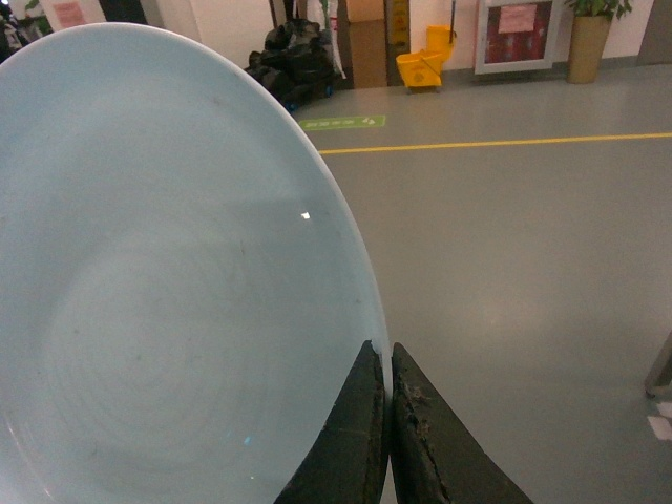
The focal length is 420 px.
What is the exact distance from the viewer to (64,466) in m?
0.144

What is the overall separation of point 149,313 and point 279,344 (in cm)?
4.6

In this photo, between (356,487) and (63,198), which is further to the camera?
(63,198)

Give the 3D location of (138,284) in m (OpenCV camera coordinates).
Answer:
(-0.063, 0.007, 0.132)

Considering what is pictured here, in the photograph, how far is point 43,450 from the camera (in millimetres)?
146

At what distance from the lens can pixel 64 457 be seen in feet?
0.474

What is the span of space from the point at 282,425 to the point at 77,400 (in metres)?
0.080

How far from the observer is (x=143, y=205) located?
5.10 inches

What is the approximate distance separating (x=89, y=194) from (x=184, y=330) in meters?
0.057

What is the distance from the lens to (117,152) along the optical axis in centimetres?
13.1

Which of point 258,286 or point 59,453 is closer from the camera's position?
point 258,286

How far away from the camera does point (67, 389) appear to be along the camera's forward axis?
146 millimetres

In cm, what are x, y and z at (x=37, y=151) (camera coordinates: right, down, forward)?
(-10.2, -3.8, 14.2)

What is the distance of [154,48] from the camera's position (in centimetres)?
10.8

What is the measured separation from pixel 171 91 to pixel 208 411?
0.092m

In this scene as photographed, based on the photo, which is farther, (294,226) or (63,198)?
(63,198)

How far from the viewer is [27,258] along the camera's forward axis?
15.0cm

